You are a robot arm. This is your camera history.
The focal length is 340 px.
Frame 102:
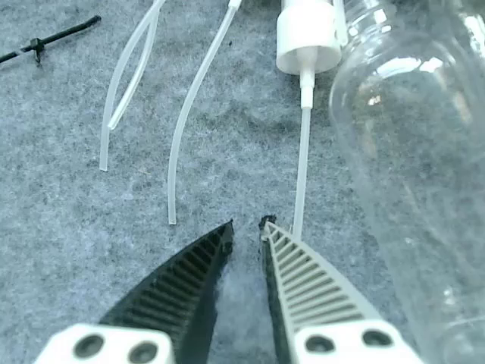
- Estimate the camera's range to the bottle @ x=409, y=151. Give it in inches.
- The depth is 4.8 in.
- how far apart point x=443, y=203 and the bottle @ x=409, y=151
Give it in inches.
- Estimated: 0.9 in.
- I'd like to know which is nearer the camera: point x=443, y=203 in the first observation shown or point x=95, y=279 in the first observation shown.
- Point x=443, y=203 in the first observation shown is the nearer one.
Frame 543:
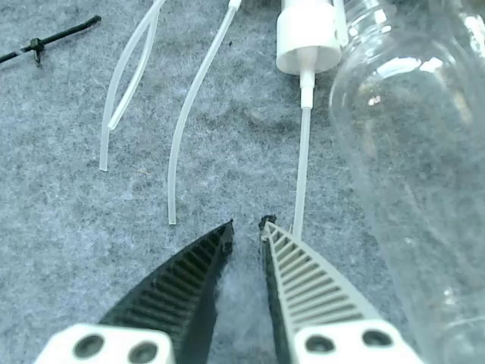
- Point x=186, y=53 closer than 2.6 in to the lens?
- no
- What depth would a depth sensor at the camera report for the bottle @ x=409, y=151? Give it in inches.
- 4.8 in from the camera.
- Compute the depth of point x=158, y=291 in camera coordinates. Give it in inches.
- Depth: 3.6 in.
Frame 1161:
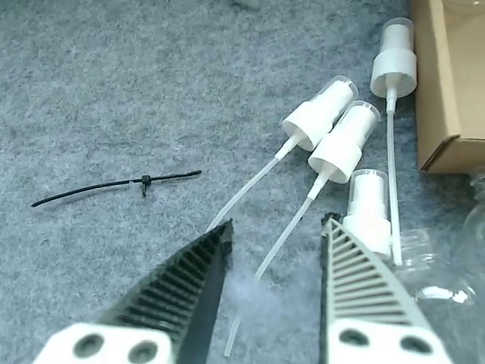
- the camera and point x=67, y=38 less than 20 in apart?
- yes
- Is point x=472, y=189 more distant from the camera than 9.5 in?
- no
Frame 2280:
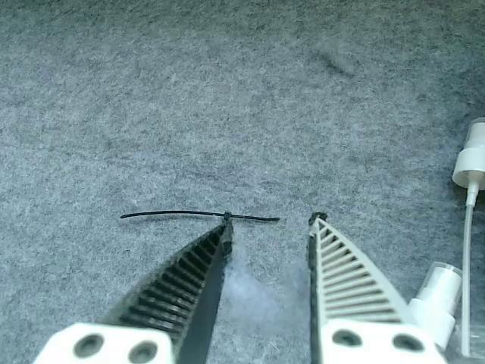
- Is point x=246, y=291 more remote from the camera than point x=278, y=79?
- no
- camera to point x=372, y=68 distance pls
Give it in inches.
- 9.9 in from the camera.
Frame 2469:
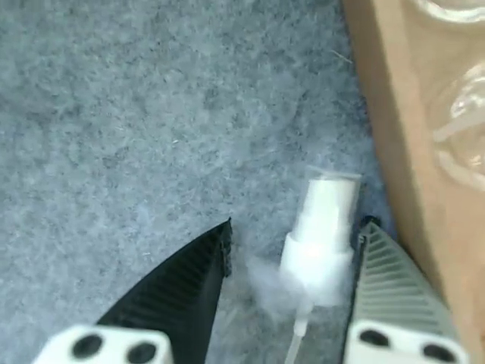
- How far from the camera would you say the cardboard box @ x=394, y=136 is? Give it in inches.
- 3.1 in from the camera.
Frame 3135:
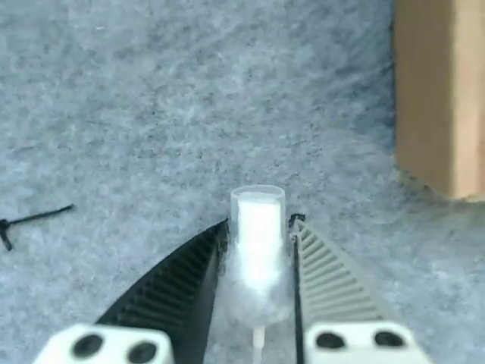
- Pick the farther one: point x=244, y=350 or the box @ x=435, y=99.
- Point x=244, y=350.
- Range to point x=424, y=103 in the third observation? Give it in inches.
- Maybe 6.7 in.
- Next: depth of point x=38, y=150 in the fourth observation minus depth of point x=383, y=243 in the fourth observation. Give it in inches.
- Close to 2.9 in.
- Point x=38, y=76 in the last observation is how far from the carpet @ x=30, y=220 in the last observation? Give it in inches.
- It's about 2.3 in.
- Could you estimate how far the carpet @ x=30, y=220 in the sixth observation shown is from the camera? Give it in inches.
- About 5.6 in from the camera.
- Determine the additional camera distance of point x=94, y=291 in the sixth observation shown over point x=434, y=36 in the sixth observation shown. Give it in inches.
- Roughly 2.9 in.
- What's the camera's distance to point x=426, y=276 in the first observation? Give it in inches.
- 4.8 in, roughly.
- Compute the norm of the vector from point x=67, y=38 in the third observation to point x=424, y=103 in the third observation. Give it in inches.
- They're about 10.0 in apart.
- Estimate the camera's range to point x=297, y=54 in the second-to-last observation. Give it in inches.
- Roughly 4.3 in from the viewpoint.
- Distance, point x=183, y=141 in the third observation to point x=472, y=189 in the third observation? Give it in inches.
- About 6.3 in, straight-line.
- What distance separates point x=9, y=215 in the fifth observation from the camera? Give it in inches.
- Point x=9, y=215 in the fifth observation sits about 5.4 in away.
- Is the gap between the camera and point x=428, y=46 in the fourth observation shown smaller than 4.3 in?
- no
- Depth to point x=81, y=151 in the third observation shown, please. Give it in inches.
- It's 9.0 in away.
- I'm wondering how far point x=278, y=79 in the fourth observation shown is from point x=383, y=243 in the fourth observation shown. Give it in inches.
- I get 5.5 in.
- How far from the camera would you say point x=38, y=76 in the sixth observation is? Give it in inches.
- Somewhere near 4.9 in.
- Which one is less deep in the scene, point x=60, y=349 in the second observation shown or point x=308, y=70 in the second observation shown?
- Point x=60, y=349 in the second observation shown is nearer the lens.
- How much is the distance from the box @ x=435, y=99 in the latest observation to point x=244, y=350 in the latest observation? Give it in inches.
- 5.1 in
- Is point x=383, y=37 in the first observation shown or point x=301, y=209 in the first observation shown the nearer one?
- Going with point x=383, y=37 in the first observation shown.
